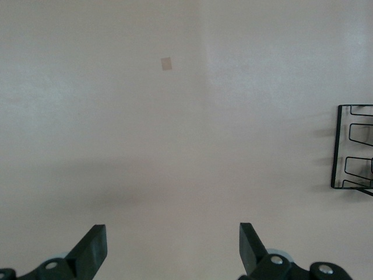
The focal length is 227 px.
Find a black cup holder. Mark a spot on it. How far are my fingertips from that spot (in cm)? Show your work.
Where the fingertips would meet: at (174, 228), depth ≈ 16.4 cm
Black cup holder: at (353, 149), depth ≈ 60.2 cm
Ahead = object depth - fingertip depth = 60.2 - 16.4 = 43.8 cm
Right of the fingertips ≈ 45.3 cm
Down from the fingertips ≈ -4.5 cm
Total distance = √(ahead² + right² + down²) = √(43.8² + 45.3² + (-4.5)²) = 63.2 cm
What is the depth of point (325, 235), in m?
0.630
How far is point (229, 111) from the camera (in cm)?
57.8
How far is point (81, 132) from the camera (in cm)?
57.0
